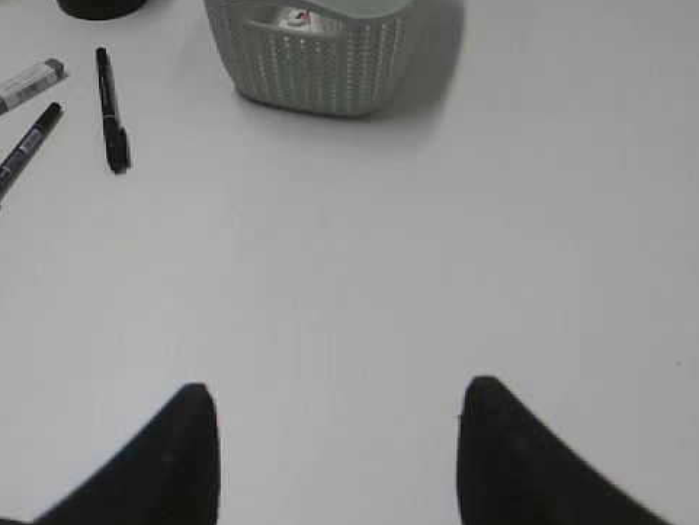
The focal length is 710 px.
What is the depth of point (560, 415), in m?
0.371
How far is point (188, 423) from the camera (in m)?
0.100
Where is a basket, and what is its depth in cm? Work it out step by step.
Location: (316, 37)
Edge pixels: (214, 38), (417, 38)
Span in the image = 417 − 214 = 203 px
Actual span ≈ 13.9 cm
Distance = focal length × actual span / span in the image = 710 × 13.9 / 203 = 48.6 cm
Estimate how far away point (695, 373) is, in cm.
38.8
